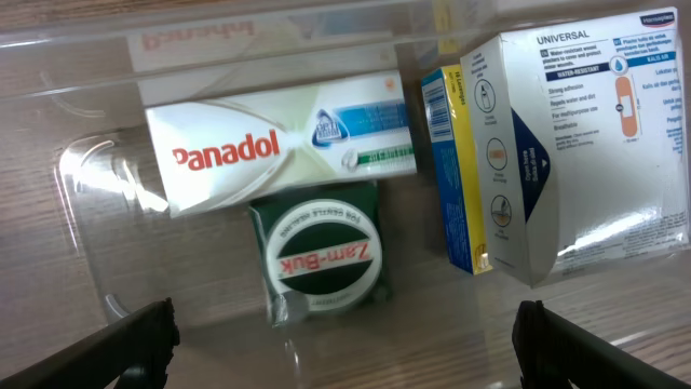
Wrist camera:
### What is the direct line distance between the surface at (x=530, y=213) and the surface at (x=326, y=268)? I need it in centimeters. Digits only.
9.5

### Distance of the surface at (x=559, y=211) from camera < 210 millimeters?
Yep

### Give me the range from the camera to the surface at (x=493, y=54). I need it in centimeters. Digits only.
14.4

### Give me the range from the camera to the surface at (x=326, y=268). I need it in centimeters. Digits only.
17.3

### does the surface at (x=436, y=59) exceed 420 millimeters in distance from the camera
Nope

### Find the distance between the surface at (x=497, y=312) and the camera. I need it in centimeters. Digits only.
23.4

